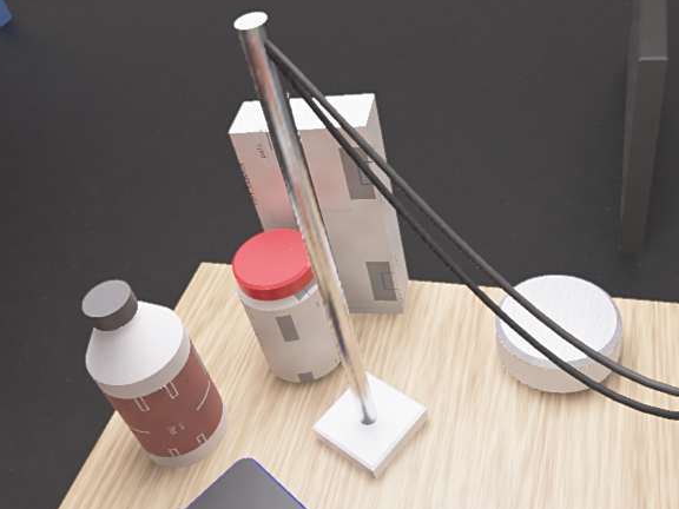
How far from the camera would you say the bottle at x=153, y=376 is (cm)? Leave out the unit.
44.2
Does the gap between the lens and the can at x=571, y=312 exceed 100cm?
no
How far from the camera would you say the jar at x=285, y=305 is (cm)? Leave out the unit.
47.7
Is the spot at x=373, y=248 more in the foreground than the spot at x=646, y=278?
yes
